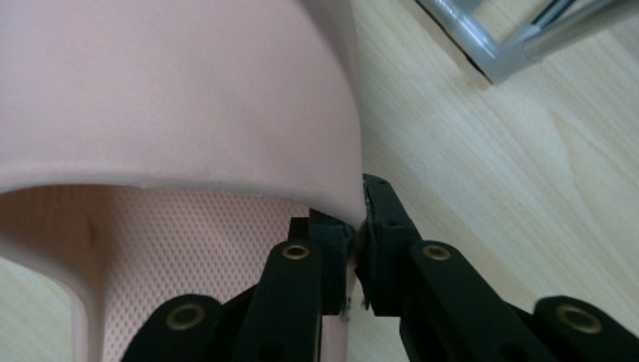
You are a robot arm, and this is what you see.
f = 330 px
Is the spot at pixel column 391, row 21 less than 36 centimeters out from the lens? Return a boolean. true
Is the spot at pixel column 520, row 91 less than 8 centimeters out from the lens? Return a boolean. false
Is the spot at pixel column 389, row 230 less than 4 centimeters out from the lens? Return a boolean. false
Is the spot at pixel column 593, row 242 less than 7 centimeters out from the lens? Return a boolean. false
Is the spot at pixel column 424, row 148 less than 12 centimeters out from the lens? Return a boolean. false
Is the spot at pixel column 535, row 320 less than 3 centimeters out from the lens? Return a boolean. false
